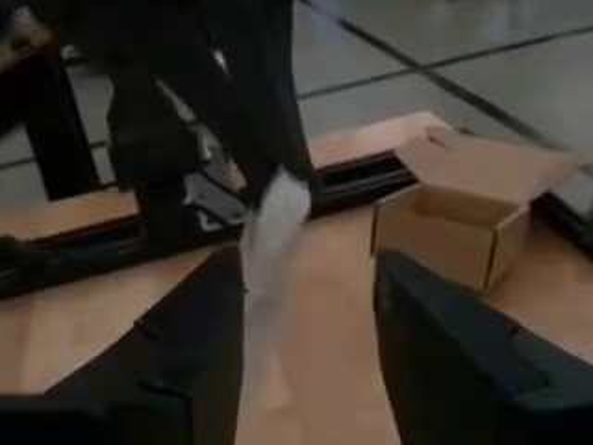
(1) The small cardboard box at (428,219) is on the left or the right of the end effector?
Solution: Right
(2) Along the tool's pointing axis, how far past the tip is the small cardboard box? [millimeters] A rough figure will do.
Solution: About 354 mm
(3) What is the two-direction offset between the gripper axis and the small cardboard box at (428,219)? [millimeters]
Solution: Right 141 mm, down 153 mm
